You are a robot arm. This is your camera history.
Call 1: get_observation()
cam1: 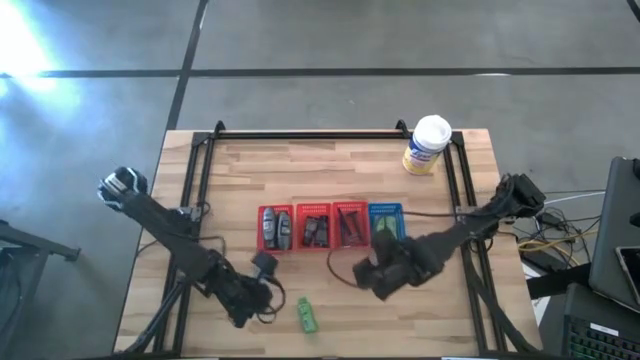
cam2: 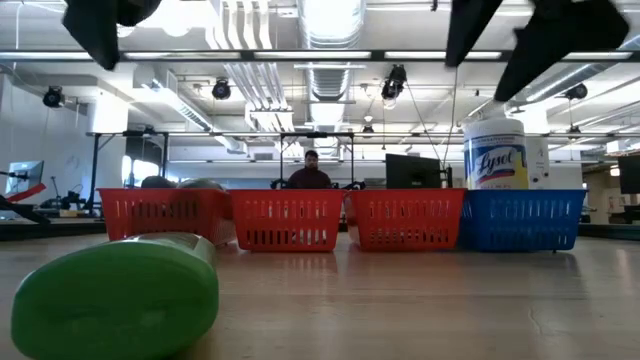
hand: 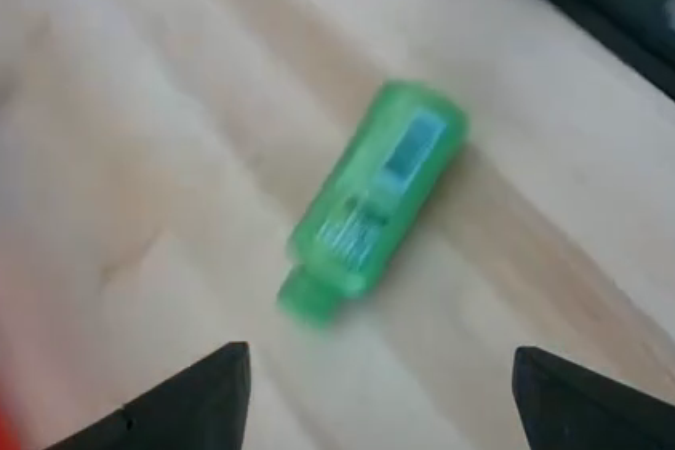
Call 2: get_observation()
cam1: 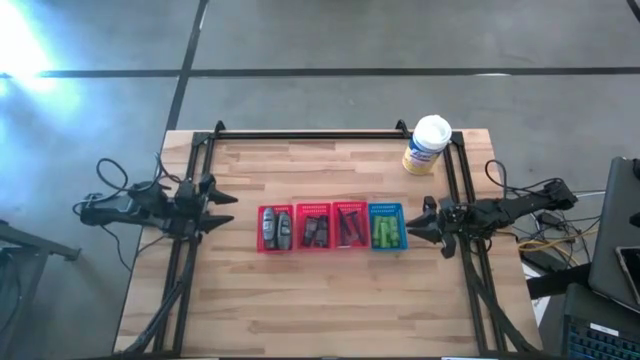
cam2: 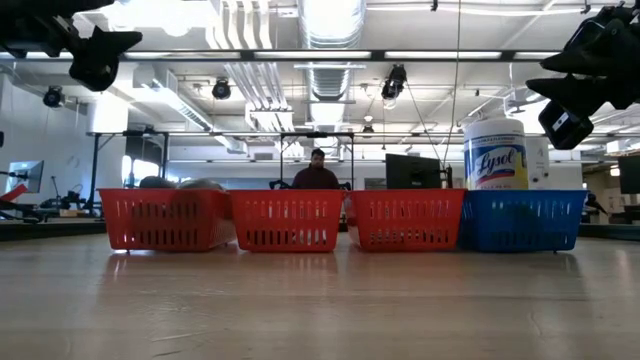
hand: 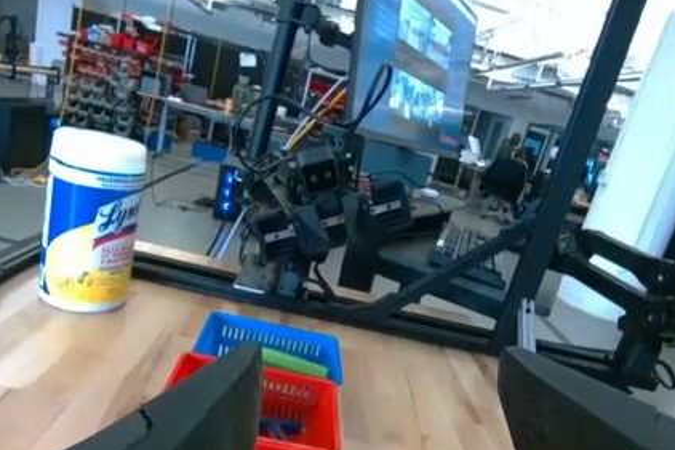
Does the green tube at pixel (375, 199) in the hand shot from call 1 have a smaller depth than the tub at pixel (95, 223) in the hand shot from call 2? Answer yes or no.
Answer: Yes.
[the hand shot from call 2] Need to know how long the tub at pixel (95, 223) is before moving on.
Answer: Roughly 20.7 cm.
